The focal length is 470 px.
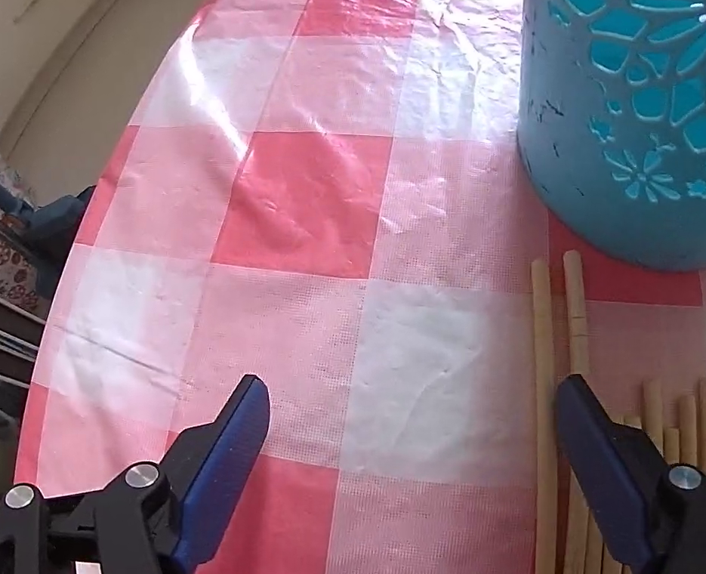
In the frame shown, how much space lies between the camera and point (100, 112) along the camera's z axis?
0.857 m

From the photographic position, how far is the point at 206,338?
14.3 cm

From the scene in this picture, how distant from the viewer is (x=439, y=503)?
115 millimetres

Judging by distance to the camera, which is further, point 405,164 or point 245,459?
point 405,164

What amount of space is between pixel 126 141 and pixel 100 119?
855mm

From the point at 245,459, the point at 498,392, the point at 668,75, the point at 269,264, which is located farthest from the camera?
the point at 269,264

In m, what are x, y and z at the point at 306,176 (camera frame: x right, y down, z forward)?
(-0.017, -0.038, 0.159)

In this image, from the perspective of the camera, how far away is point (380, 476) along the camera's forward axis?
0.120 m

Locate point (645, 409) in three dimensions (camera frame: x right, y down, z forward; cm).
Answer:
(8.4, 3.7, 11.2)

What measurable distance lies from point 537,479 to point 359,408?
2.12 inches

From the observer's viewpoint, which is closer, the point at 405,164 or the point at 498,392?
the point at 498,392

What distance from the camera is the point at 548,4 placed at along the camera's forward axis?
0.079 meters

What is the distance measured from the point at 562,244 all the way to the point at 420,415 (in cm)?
6.9

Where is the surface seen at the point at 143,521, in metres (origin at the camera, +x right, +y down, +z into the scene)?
(-0.036, 0.040, 0.066)

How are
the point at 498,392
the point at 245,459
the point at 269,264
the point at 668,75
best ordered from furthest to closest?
1. the point at 269,264
2. the point at 498,392
3. the point at 245,459
4. the point at 668,75

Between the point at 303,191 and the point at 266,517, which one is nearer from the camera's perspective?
the point at 266,517

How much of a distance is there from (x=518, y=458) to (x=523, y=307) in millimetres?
45

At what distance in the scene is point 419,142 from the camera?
0.158 m

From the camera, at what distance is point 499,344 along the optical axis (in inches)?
5.06

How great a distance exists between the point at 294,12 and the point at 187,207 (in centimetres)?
11.2

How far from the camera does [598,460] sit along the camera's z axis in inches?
3.22

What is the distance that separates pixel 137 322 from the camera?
149mm

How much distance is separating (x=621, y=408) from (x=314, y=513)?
3.64 inches
